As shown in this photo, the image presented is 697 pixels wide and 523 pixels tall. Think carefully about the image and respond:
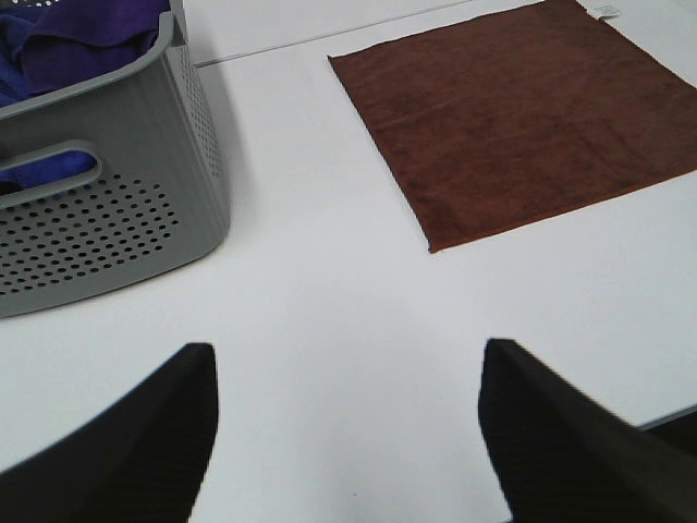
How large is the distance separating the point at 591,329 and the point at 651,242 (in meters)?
0.105

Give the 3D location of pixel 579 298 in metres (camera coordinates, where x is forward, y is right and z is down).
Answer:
(0.415, 0.179, 0.046)

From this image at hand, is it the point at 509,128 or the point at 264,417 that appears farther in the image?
the point at 509,128

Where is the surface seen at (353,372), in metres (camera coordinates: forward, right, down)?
(0.392, 0.005, 0.098)

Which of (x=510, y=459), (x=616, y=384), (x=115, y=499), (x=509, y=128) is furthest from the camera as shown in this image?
(x=509, y=128)

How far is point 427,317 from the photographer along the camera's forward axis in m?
0.416

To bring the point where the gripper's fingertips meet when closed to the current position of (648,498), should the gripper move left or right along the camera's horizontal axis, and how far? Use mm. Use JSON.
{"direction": "right", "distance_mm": 35}

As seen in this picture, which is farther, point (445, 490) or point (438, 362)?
point (438, 362)

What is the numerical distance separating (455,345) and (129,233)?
26.1cm

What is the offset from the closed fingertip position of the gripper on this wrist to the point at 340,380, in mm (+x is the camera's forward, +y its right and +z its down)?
(268, -4, 72)

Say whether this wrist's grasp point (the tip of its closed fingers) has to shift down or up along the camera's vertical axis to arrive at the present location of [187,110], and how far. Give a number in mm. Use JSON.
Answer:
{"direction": "up", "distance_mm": 123}

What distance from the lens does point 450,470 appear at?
342 mm

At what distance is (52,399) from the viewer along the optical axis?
0.401m

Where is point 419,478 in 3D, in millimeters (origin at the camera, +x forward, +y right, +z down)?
(340, 46, 152)

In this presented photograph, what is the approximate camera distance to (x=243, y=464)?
1.170 feet

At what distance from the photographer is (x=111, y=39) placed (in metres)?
0.492

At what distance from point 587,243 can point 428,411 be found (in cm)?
20.0

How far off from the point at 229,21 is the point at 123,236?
0.459 meters

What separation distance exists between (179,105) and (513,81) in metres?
0.389

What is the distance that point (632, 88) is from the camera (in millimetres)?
574

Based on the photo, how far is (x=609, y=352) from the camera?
38.4 centimetres

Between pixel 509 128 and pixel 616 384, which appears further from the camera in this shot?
pixel 509 128

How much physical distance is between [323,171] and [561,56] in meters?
0.318

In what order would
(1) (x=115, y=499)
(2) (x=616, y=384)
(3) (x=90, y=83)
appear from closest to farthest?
(1) (x=115, y=499) < (3) (x=90, y=83) < (2) (x=616, y=384)

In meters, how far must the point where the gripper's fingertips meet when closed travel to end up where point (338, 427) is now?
0.264

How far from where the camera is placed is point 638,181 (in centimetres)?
48.6

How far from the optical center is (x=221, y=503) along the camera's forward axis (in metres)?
0.342
